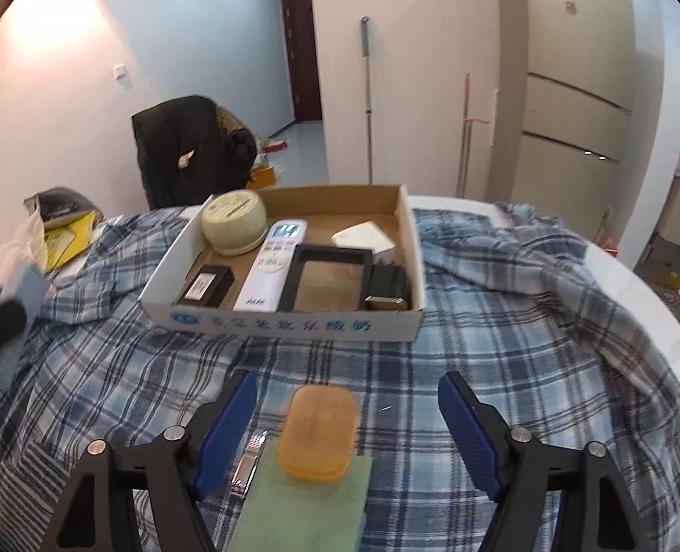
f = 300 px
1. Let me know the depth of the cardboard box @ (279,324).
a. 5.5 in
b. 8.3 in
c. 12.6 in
b. 8.3 in
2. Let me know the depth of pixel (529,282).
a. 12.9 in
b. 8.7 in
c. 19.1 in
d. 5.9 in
b. 8.7 in
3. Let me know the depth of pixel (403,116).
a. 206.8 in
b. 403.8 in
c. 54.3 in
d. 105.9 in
c. 54.3 in
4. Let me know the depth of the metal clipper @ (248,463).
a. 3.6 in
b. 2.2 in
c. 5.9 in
c. 5.9 in
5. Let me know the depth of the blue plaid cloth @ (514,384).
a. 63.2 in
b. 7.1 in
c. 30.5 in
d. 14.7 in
b. 7.1 in
